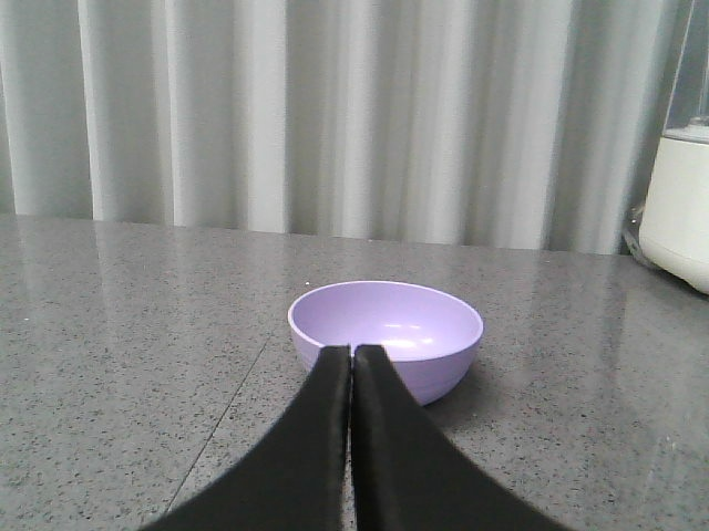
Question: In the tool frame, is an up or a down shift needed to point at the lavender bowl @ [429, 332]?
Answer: Down

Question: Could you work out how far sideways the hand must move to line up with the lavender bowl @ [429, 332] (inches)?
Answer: Right by 2.4 inches

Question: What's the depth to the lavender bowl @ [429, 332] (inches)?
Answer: 16.5 inches

